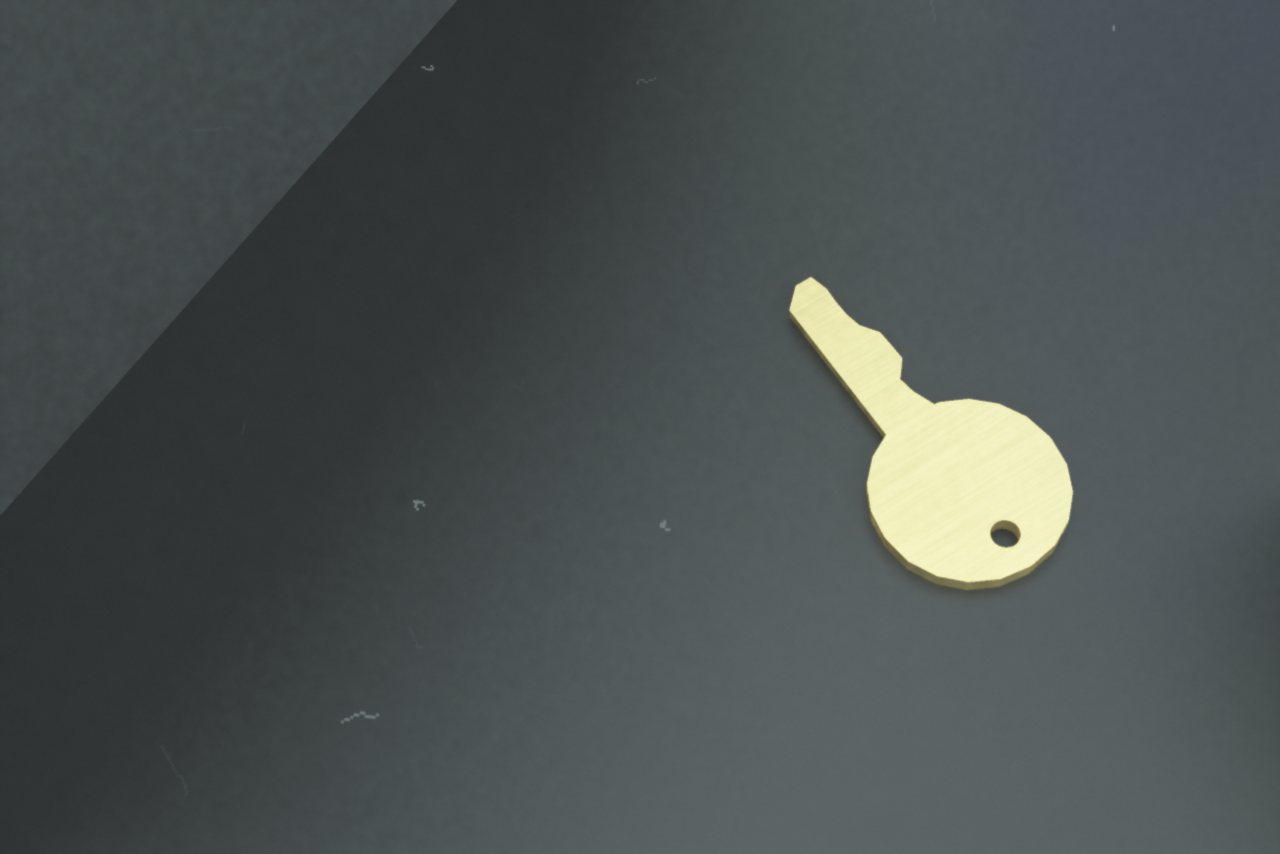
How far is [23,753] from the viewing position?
0.644 feet

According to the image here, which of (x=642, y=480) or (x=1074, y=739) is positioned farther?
(x=642, y=480)

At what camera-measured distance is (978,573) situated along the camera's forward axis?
187mm

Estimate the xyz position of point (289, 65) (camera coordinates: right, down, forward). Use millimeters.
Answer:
(-55, -56, 221)

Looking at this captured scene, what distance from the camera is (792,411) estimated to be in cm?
20.5

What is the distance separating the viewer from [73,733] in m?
0.20

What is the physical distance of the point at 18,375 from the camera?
20.4 centimetres

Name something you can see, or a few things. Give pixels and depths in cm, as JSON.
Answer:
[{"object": "key", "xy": [943, 462], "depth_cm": 19.5}]

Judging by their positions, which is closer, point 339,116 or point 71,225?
point 71,225

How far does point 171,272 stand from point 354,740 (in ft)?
0.26

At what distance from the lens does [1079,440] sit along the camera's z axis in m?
0.20

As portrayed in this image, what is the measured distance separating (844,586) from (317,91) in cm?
11.6

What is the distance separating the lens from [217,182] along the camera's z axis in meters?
0.22

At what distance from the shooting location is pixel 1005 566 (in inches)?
7.35

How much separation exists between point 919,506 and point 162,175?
0.12 meters

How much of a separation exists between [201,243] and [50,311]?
0.092 feet

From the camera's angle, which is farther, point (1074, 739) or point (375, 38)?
point (375, 38)

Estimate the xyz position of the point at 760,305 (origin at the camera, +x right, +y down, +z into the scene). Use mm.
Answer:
(18, -18, 213)
